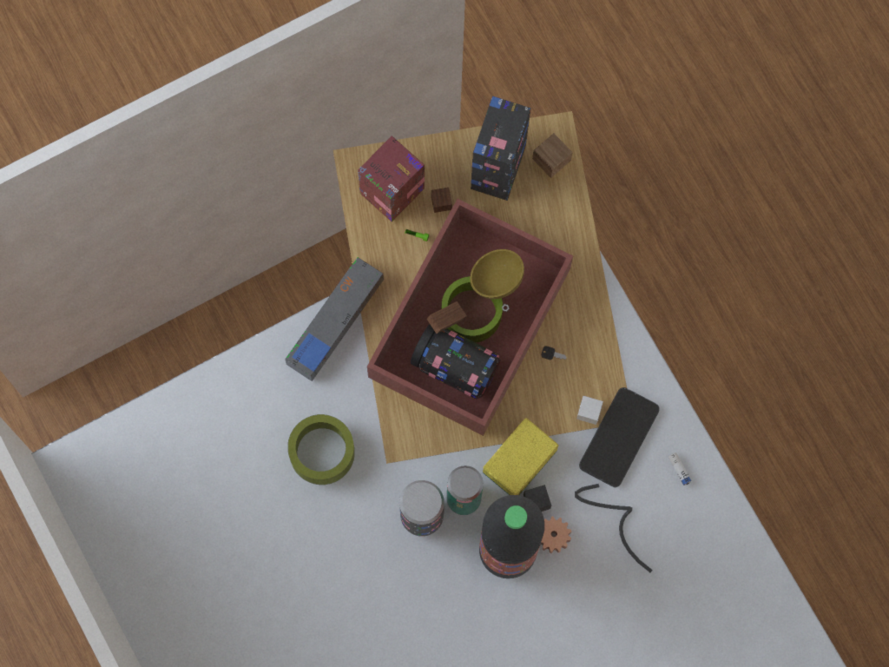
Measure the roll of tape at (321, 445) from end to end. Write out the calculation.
True size ≈ 10.6 cm
Edges: (321, 414), (321, 484)
Size in the image = 484 - 414 = 70 px
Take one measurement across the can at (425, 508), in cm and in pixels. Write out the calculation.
True size ≈ 6.5 cm
Edges: (399, 508), (444, 508)
Size in the image = 444 - 399 = 45 px
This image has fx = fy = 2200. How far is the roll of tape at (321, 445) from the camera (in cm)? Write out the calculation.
Distance = focal length × true size / size in the image = 2200 × 10.6 / 70 = 333.1 cm
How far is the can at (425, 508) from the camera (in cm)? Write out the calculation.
Distance = focal length × true size / size in the image = 2200 × 6.5 / 45 = 317.8 cm
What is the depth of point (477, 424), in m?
3.32
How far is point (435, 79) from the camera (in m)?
3.79
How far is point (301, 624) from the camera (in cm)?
331.2
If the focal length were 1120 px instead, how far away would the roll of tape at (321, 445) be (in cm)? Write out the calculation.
Distance = focal length × true size / size in the image = 1120 × 10.6 / 70 = 169.6 cm
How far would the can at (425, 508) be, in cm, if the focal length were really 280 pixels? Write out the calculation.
Distance = focal length × true size / size in the image = 280 × 6.5 / 45 = 40.4 cm
